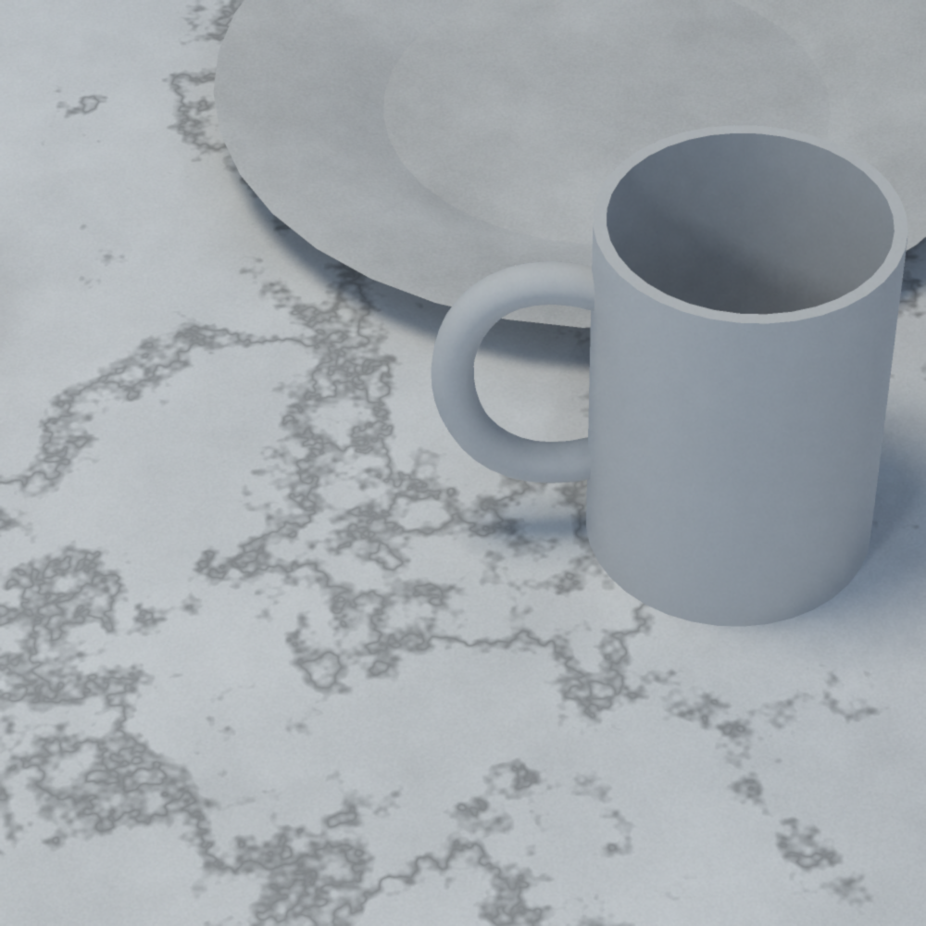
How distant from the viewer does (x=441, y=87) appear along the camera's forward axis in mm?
802

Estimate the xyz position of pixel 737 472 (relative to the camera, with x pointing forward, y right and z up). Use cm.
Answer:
(61.9, 6.1, -0.2)

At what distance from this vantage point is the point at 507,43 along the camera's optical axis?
81.7cm

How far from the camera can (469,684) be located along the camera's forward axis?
642 mm

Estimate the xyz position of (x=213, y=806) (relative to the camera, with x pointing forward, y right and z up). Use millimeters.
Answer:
(617, -55, -76)

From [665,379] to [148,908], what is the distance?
160 mm

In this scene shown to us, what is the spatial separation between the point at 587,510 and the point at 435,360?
0.06 metres

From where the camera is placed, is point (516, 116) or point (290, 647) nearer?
point (290, 647)

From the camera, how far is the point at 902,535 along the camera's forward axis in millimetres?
674

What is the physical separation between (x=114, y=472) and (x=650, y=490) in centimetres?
14.4

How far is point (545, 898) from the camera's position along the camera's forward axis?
59.7 cm

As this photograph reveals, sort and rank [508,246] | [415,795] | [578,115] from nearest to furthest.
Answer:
[415,795]
[508,246]
[578,115]

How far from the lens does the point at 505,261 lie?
73.4cm

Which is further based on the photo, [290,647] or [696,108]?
[696,108]

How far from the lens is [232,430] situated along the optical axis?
70.5 cm

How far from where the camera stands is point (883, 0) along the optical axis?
816 mm

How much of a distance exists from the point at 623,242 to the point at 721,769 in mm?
123

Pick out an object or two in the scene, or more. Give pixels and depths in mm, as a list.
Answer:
- mug (707, 399): 605 mm
